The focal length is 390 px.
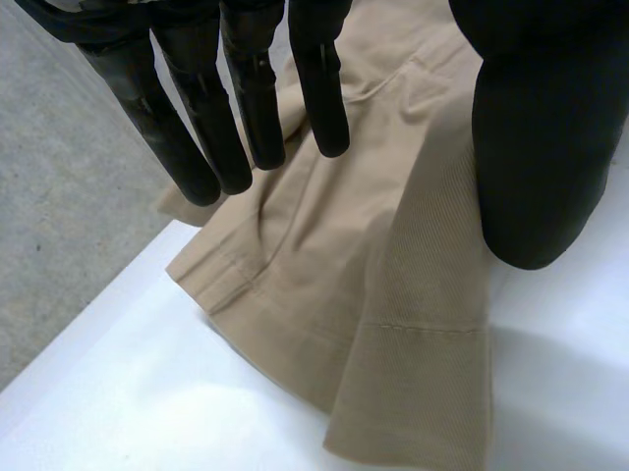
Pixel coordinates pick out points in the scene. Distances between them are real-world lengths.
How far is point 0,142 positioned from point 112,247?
0.611ft

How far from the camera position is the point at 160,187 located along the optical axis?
603mm

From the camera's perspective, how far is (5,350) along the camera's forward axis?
50.1 centimetres

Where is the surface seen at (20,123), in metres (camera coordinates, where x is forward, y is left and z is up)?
(0.486, 0.375, 0.147)

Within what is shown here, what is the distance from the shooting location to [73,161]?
0.527 meters

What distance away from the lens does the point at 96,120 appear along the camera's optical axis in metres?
0.540

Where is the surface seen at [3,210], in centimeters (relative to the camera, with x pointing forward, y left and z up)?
(48.4, 39.5, 3.6)

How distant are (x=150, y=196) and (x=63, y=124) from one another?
14.7 centimetres

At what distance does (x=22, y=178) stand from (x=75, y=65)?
0.168 m

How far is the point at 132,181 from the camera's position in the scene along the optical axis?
22.71 inches

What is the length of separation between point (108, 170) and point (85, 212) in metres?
0.069

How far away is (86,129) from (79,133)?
0.041 ft

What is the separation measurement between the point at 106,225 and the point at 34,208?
8.9 cm

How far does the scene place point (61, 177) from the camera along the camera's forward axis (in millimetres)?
520

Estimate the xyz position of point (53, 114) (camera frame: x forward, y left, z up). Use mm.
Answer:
(508, 348, 166)

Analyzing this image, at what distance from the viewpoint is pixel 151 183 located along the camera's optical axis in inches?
23.44

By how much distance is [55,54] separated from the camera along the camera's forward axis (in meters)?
0.502

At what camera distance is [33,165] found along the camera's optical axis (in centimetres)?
49.9
